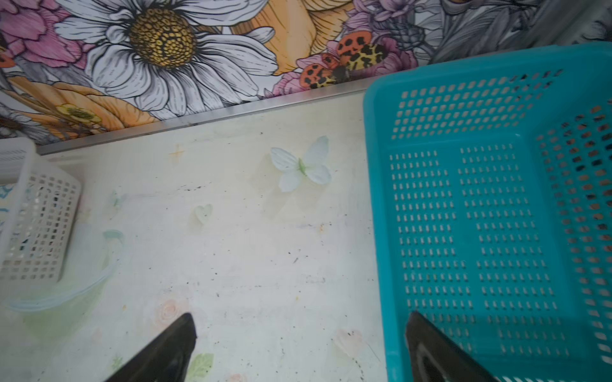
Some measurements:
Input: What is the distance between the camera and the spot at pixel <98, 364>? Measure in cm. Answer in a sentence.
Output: The camera is separated from the spot at pixel <98, 364> by 34.6 centimeters.
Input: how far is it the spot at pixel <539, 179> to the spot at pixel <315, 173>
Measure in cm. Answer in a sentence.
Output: A string stretched from the spot at pixel <539, 179> to the spot at pixel <315, 173> would measure 30.1 centimeters.
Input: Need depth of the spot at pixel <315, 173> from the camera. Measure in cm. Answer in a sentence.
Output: The camera's distance to the spot at pixel <315, 173> comes out to 35.4 centimeters.
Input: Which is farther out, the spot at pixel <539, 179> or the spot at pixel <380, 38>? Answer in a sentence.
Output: Ranking the spot at pixel <539, 179> and the spot at pixel <380, 38> by depth, the farther comes out as the spot at pixel <380, 38>.
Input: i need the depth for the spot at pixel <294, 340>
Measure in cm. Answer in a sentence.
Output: The spot at pixel <294, 340> is at a depth of 30.1 centimeters.
